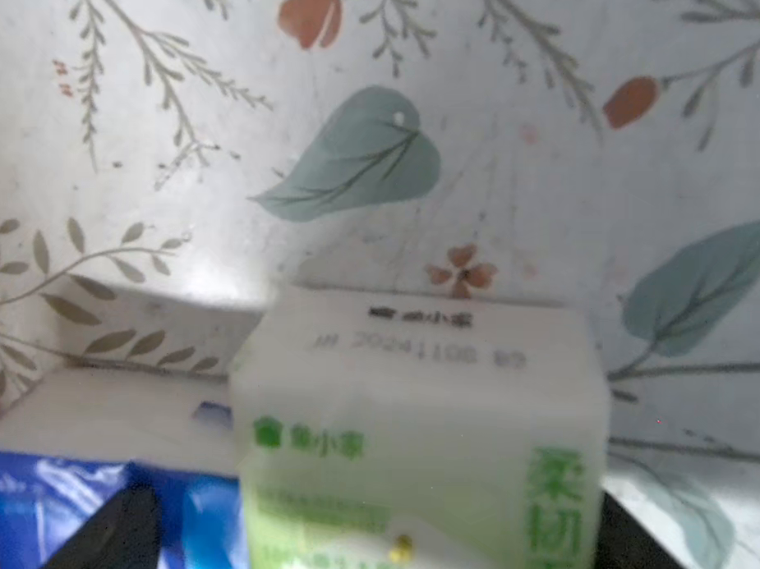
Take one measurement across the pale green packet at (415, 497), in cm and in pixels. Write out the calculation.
Real size: about 5.1 cm
Edges: (244, 497), (600, 497)
Size in pixels = 600 - 244 = 356 px
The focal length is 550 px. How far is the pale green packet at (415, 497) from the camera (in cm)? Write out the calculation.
Depth = focal length * real size / size in pixels = 550 * 5.1 / 356 = 7.9 cm
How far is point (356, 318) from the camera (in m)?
0.09
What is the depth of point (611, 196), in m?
0.09
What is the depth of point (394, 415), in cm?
7.6
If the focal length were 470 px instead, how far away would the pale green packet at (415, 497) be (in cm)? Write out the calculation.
Depth = focal length * real size / size in pixels = 470 * 5.1 / 356 = 6.7 cm
